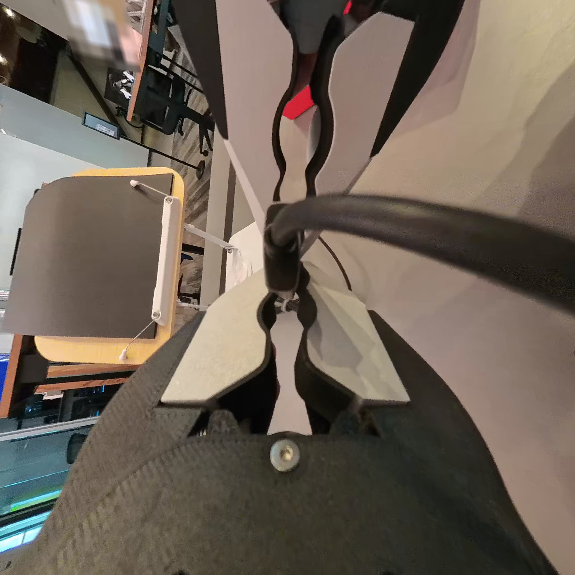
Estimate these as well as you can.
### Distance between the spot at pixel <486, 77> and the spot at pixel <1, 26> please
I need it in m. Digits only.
8.288

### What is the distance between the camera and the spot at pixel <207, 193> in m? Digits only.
2.877

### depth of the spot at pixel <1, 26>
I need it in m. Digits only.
4.440

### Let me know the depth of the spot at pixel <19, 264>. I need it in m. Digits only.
0.476

